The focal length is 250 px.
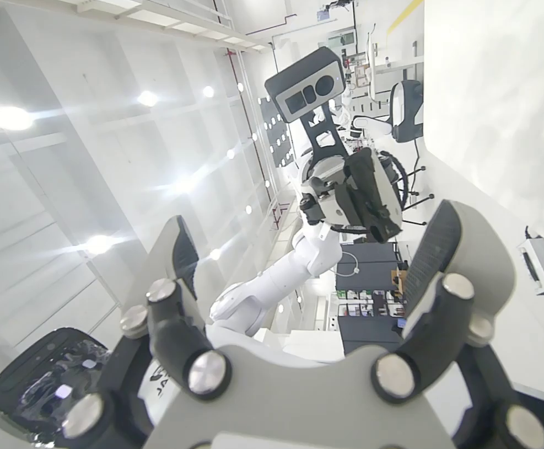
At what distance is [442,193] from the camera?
2.36m

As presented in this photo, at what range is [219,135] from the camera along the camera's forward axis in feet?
22.59

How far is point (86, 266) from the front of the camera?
14.788 ft

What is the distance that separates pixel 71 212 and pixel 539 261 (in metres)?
5.53

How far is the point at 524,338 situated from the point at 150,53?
730.5 centimetres

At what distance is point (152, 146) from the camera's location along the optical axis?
540.3cm

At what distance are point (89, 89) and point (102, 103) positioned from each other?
0.879 feet

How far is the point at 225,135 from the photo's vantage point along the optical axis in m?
7.02

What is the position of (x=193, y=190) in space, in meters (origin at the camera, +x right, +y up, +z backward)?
(-1.847, 0.892, -6.211)

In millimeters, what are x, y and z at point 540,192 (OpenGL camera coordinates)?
(281, 33, -219)

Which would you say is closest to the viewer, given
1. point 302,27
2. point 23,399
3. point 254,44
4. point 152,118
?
point 23,399

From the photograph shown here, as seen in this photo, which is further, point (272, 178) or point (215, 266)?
point (272, 178)

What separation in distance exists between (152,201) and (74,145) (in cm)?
150.5

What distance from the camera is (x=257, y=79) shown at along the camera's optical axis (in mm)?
7279

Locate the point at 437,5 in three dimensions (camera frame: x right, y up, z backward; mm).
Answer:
(321, 424, -395)

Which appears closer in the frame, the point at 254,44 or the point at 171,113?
the point at 171,113

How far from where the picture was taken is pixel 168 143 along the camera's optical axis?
5.68 meters

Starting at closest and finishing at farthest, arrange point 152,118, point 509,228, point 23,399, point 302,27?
point 23,399 → point 509,228 → point 152,118 → point 302,27

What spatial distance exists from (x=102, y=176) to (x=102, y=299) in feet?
6.91

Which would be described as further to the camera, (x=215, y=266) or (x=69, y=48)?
(x=215, y=266)

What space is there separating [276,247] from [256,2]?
7176 mm

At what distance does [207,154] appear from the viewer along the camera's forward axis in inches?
257.69

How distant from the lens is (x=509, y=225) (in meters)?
1.30
